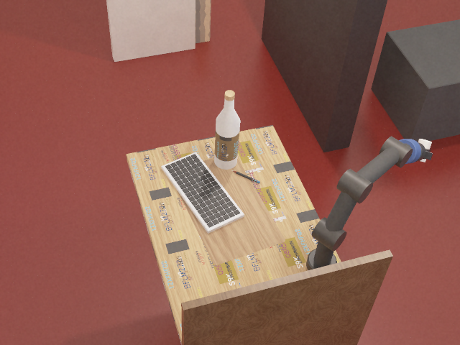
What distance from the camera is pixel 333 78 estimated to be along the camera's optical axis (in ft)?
9.695

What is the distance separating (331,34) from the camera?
2.882 m

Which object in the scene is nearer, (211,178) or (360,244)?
(211,178)

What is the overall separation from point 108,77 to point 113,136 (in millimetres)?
431

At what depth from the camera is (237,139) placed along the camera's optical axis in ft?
7.003

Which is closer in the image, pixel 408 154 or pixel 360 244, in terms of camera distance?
pixel 408 154

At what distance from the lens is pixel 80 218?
2.930 meters

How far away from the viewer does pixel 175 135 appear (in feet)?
10.765

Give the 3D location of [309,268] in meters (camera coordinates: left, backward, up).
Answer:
(-0.230, -1.955, -0.278)

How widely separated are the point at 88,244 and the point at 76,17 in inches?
62.31

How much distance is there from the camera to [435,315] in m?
2.696

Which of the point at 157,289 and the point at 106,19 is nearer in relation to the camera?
the point at 157,289

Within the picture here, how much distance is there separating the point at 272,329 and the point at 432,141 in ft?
6.169

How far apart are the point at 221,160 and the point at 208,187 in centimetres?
10.7

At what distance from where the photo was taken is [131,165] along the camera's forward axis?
2.207 meters

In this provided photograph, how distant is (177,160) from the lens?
2.212 m

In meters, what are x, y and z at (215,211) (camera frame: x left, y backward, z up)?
(0.045, -2.077, -0.120)
